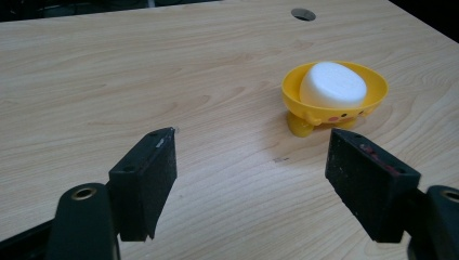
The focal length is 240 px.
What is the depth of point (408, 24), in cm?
48.1
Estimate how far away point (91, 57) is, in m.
0.319
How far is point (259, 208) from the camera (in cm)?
22.1
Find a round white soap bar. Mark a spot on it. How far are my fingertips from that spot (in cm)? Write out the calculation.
Where the fingertips would meet: pixel (249, 145), depth ≈ 11.4 cm
Round white soap bar: pixel (333, 87), depth ≈ 23.8 cm
Forward = object depth - fingertip depth = 23.8 - 11.4 = 12.4 cm
Right of the fingertips ≈ 9.7 cm
Down from the fingertips ≈ -5.1 cm
Distance = √(forward² + right² + down²) = √(12.4² + 9.7² + (-5.1)²) = 16.5 cm
